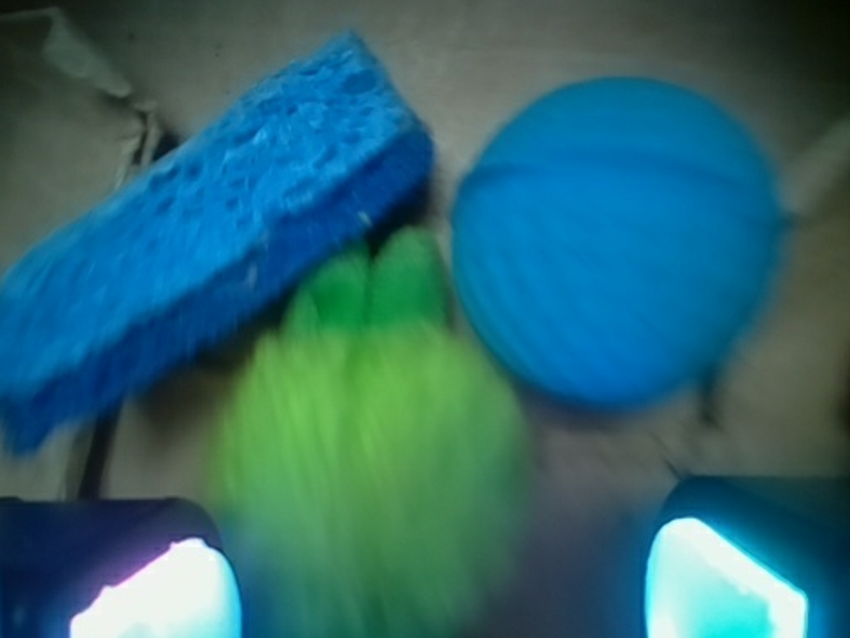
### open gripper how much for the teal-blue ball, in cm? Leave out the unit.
3.6

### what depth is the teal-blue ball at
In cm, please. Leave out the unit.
5.8

